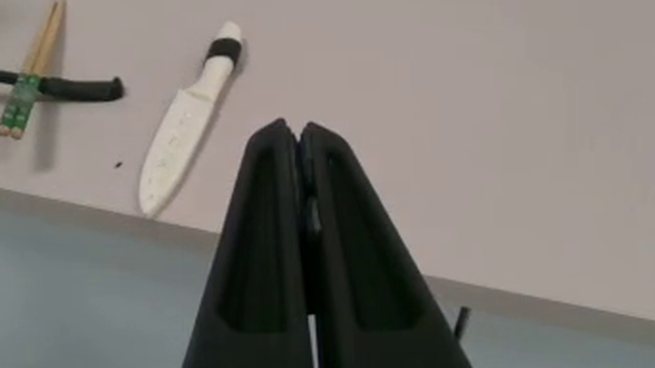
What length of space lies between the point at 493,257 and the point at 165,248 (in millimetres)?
179

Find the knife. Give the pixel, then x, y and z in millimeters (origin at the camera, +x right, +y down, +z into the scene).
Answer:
(188, 131), at (-86, -32, 371)

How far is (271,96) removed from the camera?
418 mm

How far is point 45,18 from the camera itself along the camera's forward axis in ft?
1.578

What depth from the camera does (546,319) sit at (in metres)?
0.323

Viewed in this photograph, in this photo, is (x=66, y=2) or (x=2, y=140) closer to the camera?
(x=2, y=140)

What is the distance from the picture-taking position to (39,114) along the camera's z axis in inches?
15.24

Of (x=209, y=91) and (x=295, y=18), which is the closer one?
(x=209, y=91)

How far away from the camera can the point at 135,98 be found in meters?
0.406

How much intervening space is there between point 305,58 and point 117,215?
196 millimetres

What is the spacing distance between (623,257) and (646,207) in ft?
0.154

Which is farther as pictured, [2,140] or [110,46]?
[110,46]

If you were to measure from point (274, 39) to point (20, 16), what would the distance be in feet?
0.709

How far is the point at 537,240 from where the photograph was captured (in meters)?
0.342

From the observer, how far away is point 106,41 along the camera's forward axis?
460 millimetres

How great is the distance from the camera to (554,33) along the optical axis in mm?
514

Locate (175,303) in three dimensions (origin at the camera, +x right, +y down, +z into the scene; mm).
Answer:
(-100, 78, 397)

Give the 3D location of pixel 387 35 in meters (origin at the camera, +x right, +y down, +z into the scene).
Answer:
(0.045, -0.117, 0.493)

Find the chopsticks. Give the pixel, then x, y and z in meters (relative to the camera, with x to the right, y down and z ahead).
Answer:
(33,68), at (-0.202, -0.079, 0.402)
